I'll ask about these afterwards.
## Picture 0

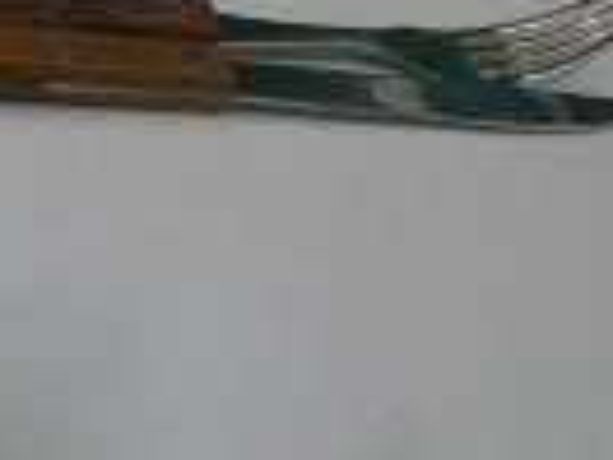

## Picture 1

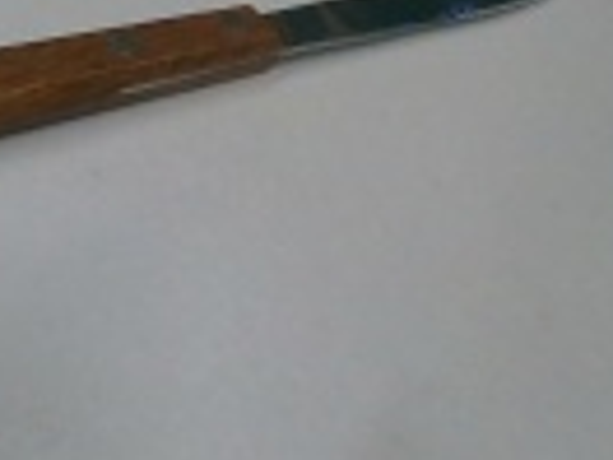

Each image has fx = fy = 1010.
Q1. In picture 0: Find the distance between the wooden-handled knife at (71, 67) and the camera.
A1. Looks like 20.5 centimeters.

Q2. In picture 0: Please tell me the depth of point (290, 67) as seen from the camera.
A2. The camera is 23.4 centimeters from point (290, 67).

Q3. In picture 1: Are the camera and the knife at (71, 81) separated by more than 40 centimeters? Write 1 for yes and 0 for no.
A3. 0

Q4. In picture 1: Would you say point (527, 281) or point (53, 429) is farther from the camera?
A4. I'd go with point (527, 281).

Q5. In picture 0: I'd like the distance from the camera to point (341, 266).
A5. Somewhere near 20.0 centimeters.

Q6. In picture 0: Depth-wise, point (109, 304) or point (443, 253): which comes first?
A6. Pretty sure it's point (109, 304).

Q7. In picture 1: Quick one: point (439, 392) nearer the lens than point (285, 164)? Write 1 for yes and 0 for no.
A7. 1

